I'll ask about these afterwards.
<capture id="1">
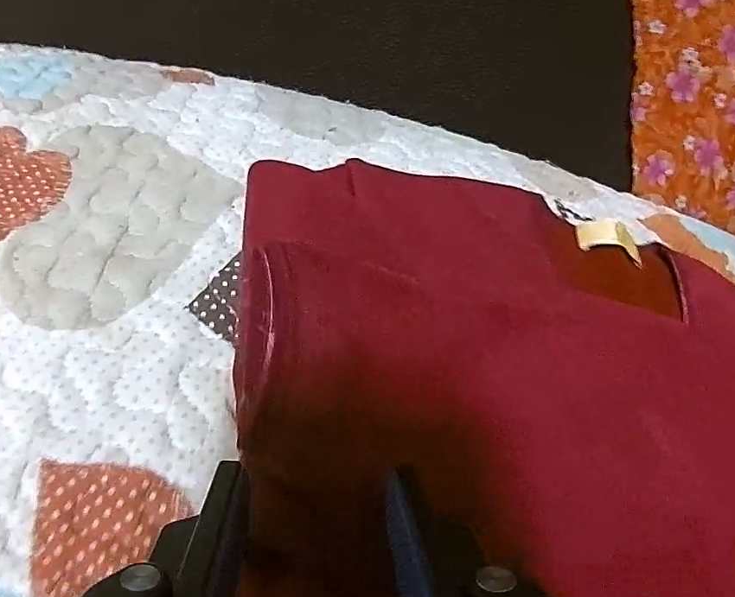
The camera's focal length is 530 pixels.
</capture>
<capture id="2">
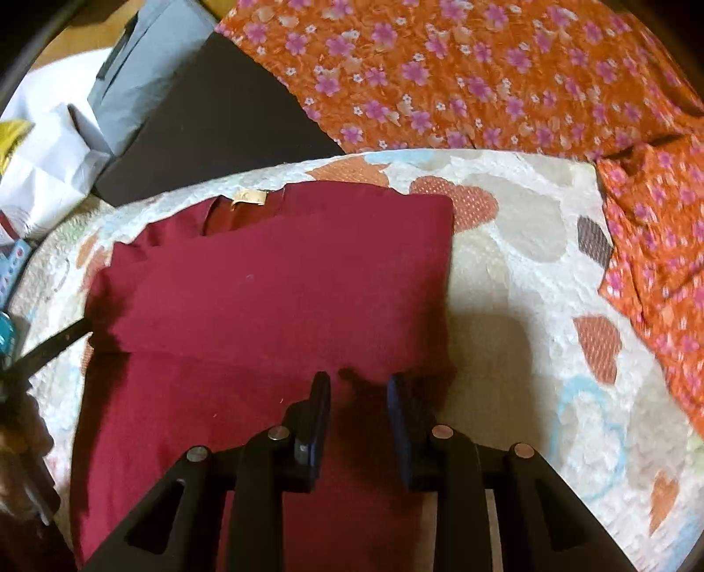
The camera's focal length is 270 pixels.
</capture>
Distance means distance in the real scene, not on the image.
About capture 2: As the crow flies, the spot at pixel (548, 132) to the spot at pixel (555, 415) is 36.1 centimetres.
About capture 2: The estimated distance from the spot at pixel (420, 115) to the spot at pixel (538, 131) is 17.2 centimetres.
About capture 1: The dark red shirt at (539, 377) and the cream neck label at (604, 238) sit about 13.1 centimetres from each other.
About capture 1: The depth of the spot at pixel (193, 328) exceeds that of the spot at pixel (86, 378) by 2.6 centimetres.
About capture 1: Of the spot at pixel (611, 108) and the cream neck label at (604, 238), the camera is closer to the cream neck label at (604, 238).
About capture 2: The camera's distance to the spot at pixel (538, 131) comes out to 24.6 centimetres.
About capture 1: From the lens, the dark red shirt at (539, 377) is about 19.3 centimetres away.
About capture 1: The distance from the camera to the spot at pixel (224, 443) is 17.1 centimetres.
